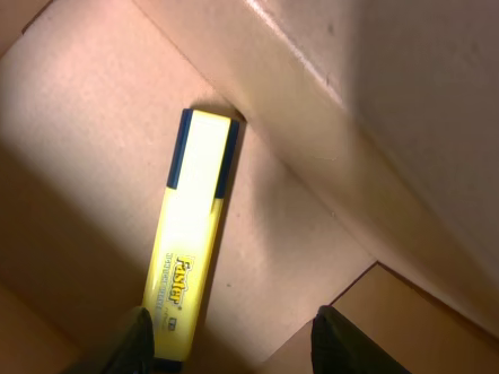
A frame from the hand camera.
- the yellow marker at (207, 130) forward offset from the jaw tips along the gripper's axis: 0.072 m
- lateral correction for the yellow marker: 0.009 m to the left
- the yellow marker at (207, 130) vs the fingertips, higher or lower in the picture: higher
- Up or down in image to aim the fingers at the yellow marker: up
